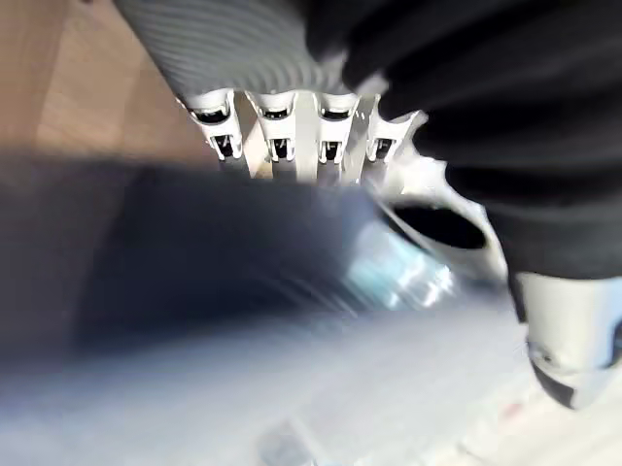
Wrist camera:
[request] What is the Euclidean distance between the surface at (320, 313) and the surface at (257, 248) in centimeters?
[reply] roughly 2.2 cm
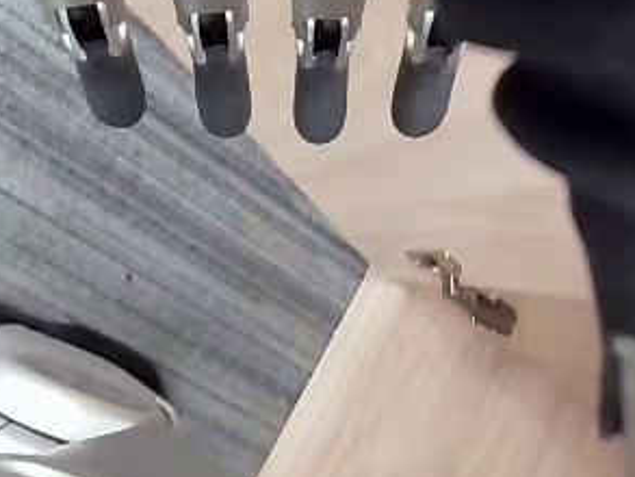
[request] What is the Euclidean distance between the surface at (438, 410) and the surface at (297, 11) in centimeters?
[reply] roughly 53.8 cm
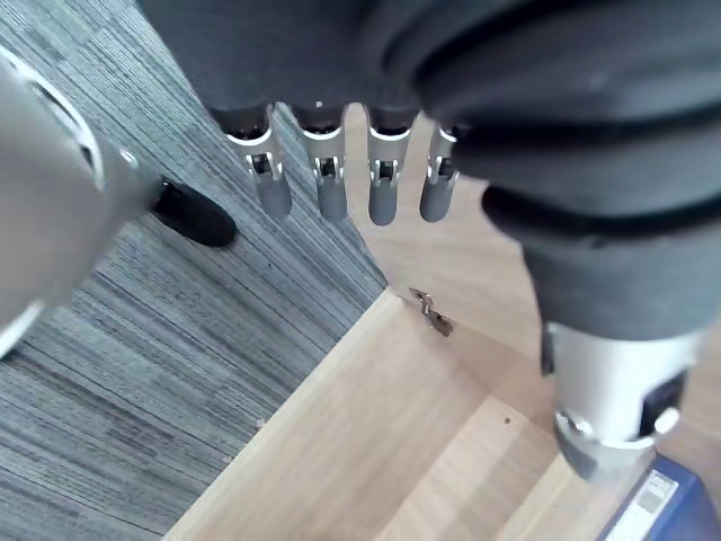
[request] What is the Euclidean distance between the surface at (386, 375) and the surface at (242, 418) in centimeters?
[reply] roughly 27.9 cm
